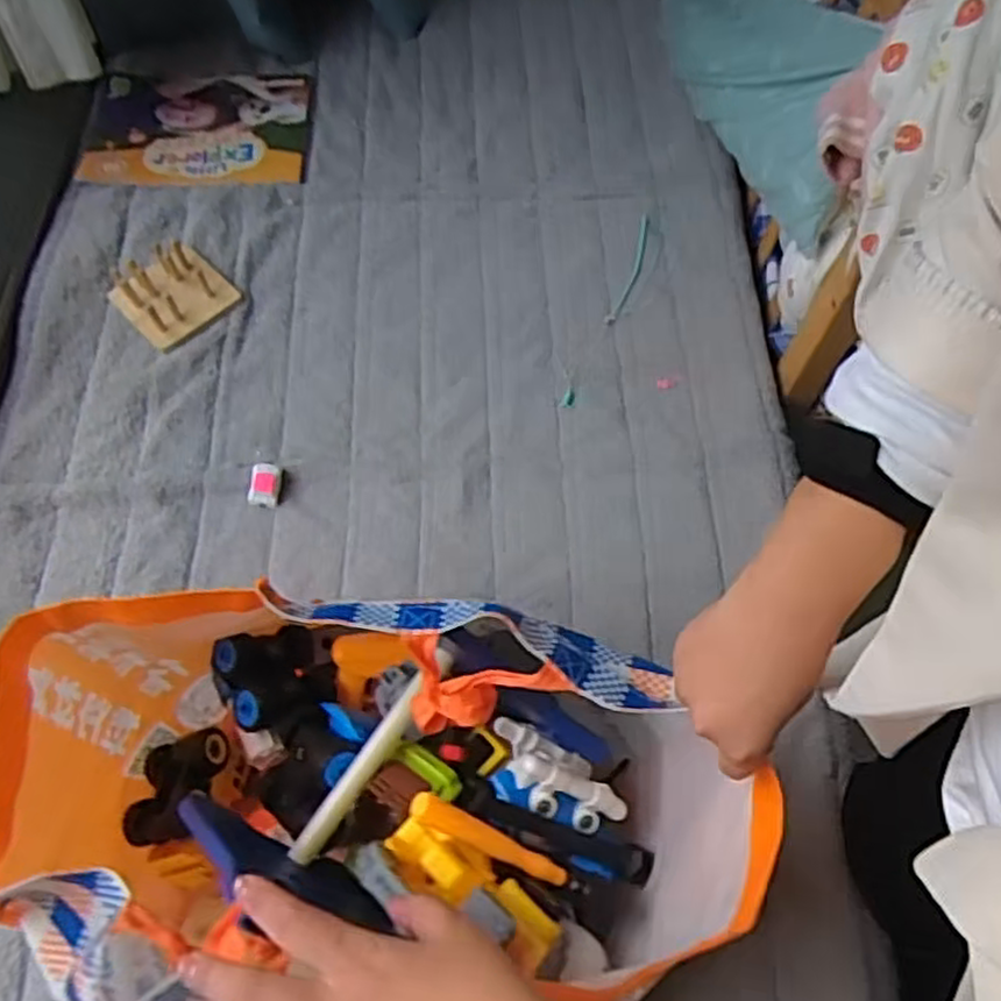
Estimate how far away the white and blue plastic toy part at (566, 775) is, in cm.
62.3
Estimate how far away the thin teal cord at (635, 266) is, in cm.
99.9
